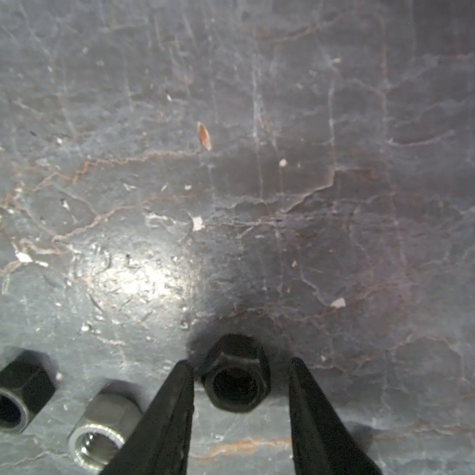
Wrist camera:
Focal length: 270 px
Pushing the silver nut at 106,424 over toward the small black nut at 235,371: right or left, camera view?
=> Right.
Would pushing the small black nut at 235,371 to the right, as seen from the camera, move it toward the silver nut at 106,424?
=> No.
